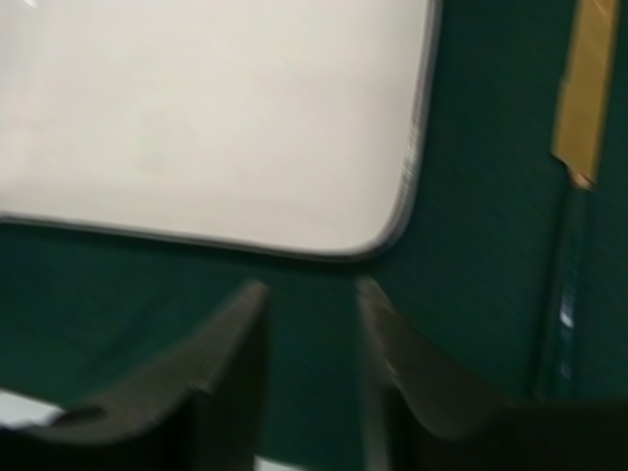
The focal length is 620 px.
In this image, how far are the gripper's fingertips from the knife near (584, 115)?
Close to 5.7 inches.
